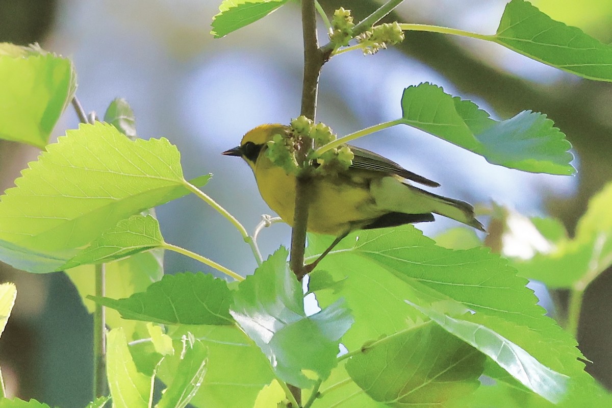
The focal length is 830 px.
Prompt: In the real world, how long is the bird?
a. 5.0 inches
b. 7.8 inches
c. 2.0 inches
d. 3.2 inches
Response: a

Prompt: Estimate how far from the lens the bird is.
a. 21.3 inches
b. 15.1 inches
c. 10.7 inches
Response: b

